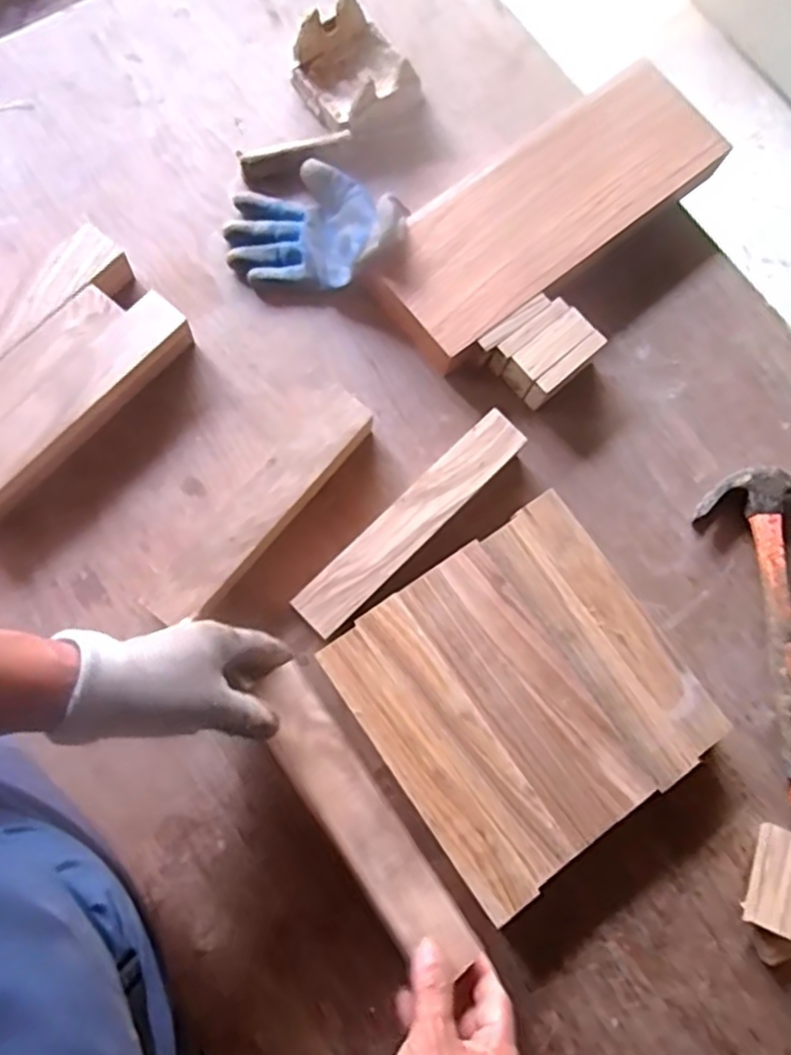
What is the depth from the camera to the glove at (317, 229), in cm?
67.6
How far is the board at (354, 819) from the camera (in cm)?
50.6
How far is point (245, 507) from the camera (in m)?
0.59
